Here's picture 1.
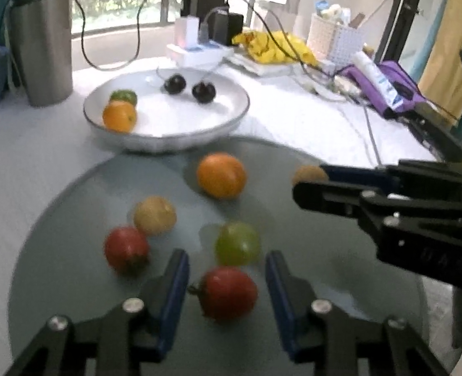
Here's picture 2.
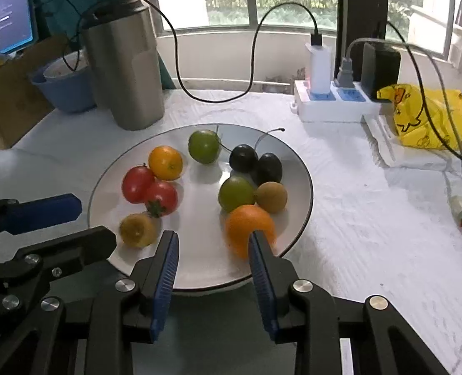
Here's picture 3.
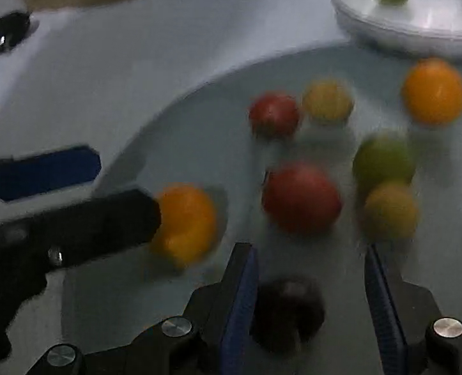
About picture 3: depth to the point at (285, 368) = 5 inches
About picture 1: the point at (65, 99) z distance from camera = 11 inches
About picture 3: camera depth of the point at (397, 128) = 8 inches
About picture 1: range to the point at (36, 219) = 6 inches
